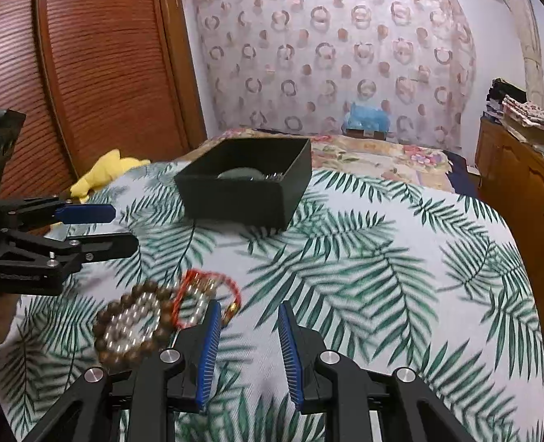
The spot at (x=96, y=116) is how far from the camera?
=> 0.839 meters
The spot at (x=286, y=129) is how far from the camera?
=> 2.155 meters
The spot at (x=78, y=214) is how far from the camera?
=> 0.183 meters
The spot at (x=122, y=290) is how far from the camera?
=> 0.211 meters
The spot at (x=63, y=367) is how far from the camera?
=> 0.137 meters
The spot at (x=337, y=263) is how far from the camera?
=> 0.217 meters
